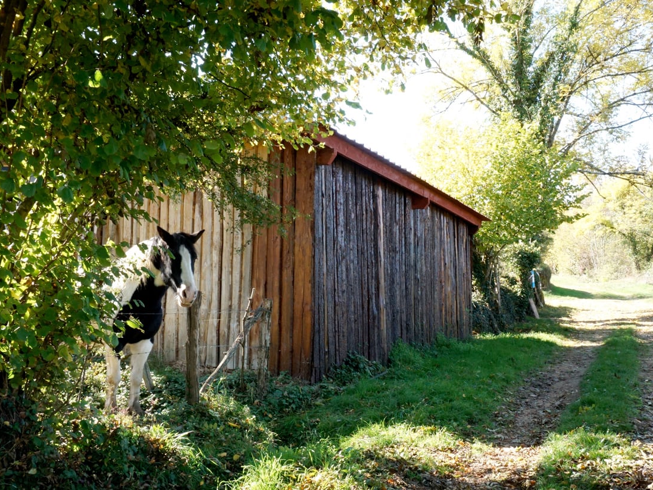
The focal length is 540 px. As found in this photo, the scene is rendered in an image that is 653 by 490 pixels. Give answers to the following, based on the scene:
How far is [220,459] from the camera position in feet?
16.7

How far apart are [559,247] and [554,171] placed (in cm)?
2933

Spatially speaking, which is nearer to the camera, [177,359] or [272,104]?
[272,104]

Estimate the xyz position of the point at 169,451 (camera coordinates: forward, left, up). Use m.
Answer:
(4.69, 1.37, -1.80)

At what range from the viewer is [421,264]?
42.6 ft

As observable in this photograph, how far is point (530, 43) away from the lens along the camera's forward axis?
77.5 ft

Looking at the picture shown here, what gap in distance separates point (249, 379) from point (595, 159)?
970 inches

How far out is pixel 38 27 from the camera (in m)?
3.34

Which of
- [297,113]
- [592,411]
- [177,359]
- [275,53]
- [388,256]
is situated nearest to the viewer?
[275,53]

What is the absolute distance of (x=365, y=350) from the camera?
10.1m

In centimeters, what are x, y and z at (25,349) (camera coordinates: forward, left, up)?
(339, 190, -66)

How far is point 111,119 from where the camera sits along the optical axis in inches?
118

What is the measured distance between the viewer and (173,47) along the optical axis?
3185 mm

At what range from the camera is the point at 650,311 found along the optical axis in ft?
74.0

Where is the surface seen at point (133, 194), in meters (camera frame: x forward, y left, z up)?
(3.43, 1.24, 0.32)

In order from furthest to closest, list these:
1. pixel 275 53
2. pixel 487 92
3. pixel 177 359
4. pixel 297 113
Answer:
pixel 487 92 → pixel 177 359 → pixel 297 113 → pixel 275 53

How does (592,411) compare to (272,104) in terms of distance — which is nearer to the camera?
(272,104)

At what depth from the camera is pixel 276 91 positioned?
4203 millimetres

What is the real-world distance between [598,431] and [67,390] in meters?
5.64

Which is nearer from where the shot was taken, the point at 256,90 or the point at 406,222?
the point at 256,90

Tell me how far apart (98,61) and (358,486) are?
148 inches

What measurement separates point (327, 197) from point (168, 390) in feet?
13.2

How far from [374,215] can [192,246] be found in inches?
212
